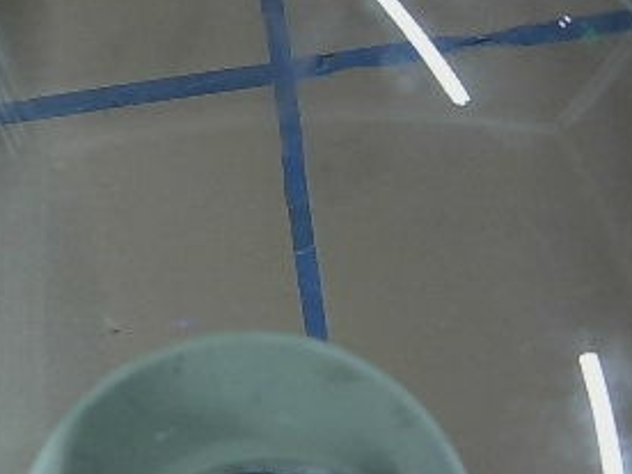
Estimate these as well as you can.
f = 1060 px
<question>camera to the point at <335, 172> distance pls
In centimeters, please. Return JSON.</question>
<answer>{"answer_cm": 48.2}</answer>
<question>How far from the camera would you say the point at <72, 1> is, in centimeters? Return JSON.</question>
<answer>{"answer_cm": 44.8}</answer>
<question>Guess how far the point at <44, 346> is from the lens. In centimeters, please. Return JSON.</question>
<answer>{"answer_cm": 48.2}</answer>
<question>the camera and the point at <511, 465> less than 30 cm apart? Return JSON.</question>
<answer>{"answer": false}</answer>
<question>Can you tell if the point at <319, 298> is more than 21 cm away from the camera? Return JSON.</question>
<answer>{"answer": true}</answer>
<question>Where along the depth axis is the point at <51, 69>, counting from the camera, in centimeters? Return JSON.</question>
<answer>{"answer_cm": 45.5}</answer>
<question>Is the gap between the camera and the point at <101, 243> smaller than 20 cm? Return JSON.</question>
<answer>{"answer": false}</answer>
